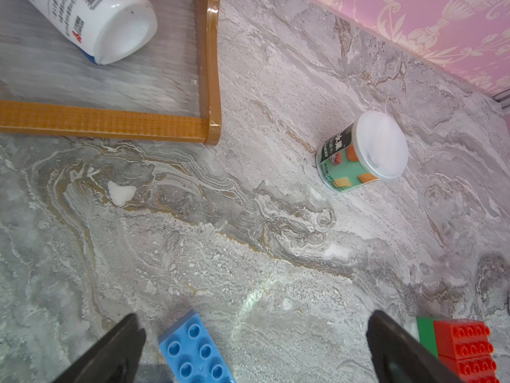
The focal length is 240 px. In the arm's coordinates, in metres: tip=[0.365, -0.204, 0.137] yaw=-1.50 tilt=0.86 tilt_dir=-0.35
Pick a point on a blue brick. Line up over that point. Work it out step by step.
Blue brick: at (198, 359)
Where the gripper would land: (193, 293)
Offset right in the image ≈ 0.002 m
Offset up in the image ≈ -0.039 m
Image right, in the arm's axes = (cos(yaw), sin(yaw)) = (cos(-1.50), sin(-1.50)) = (0.071, -0.997)
Image up, in the arm's axes = (-sin(yaw), cos(yaw)) = (0.997, 0.071)
Move = offset right * image right + offset up * image up = 0.002 * (0.071, -0.997) + (-0.039) * (0.997, 0.071) = (-0.039, -0.005) m
New position = tip + move = (0.365, -0.204) + (-0.039, -0.005) = (0.326, -0.209) m
Length of the move = sqrt((-0.039)^2 + (-0.005)^2) = 0.039 m
Already lined up (within 0.02 m)? 0.039 >= 0.02, so no
